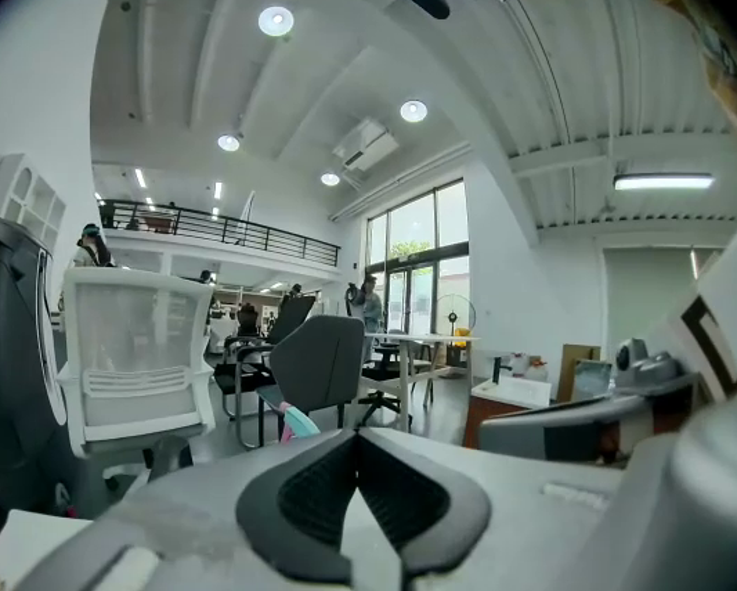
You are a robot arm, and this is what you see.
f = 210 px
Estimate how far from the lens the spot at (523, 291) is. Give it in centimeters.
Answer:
The depth is 305.2 cm.
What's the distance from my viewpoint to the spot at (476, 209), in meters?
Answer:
Estimated at 3.727 m.
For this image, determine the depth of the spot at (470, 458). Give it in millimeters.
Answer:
Somewhere near 62 mm.
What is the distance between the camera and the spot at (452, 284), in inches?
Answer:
It's about 164.4 in away.
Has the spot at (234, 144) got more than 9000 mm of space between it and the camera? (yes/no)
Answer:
No.
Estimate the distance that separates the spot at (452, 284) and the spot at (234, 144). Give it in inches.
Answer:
Roughly 223.2 in.
